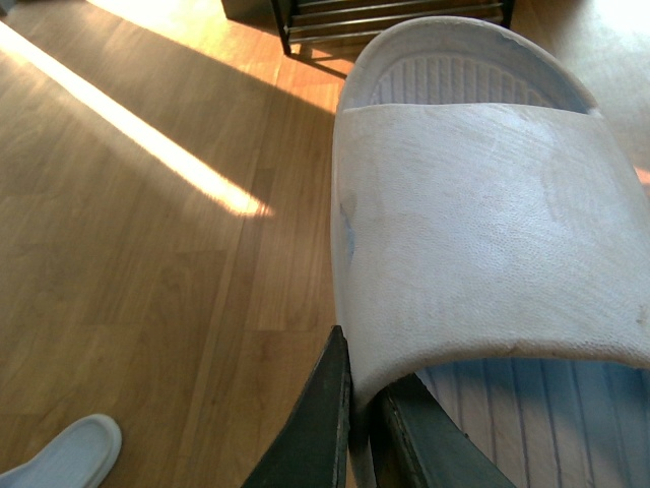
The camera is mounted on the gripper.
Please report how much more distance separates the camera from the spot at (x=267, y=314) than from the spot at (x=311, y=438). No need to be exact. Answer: 52 centimeters
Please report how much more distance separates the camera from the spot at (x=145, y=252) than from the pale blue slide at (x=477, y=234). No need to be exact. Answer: 60 centimeters
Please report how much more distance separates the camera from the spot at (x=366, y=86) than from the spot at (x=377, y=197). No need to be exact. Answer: 4 centimeters
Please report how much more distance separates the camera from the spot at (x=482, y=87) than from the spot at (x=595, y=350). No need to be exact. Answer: 7 centimeters
